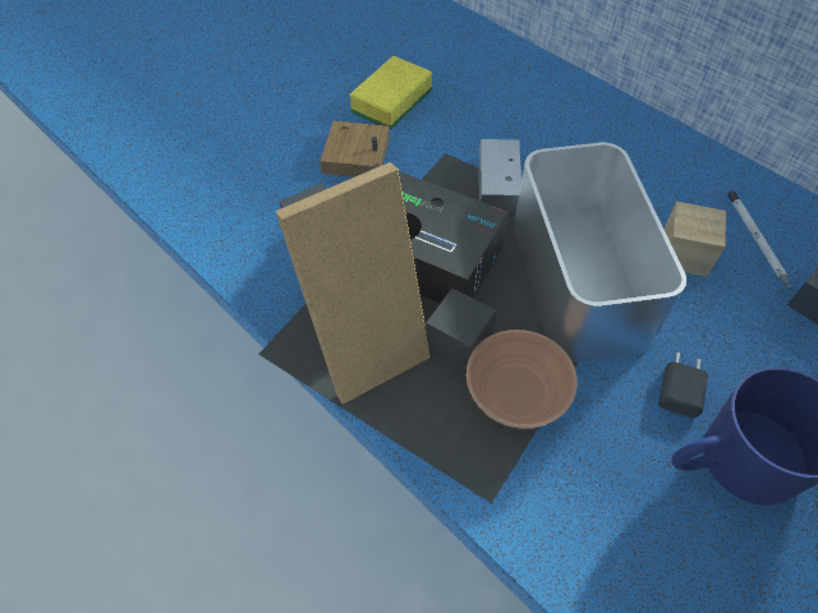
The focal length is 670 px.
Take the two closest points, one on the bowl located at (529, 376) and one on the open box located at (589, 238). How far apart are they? 0.8 centimetres
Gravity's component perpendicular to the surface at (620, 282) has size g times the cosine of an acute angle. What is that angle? 1 degree
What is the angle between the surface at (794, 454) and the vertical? 89 degrees
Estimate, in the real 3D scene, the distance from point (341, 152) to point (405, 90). 12.1 centimetres
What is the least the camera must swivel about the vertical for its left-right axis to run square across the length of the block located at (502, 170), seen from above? 4 degrees
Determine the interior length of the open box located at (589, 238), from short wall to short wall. 18.2 centimetres
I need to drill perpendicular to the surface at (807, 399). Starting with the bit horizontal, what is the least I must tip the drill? 3 degrees
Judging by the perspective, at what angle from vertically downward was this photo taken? 34 degrees
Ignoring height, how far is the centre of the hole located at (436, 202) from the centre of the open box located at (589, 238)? 15.6 centimetres
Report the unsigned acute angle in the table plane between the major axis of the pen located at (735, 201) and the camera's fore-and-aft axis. 9 degrees
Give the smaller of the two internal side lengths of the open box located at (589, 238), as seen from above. 9.5 centimetres
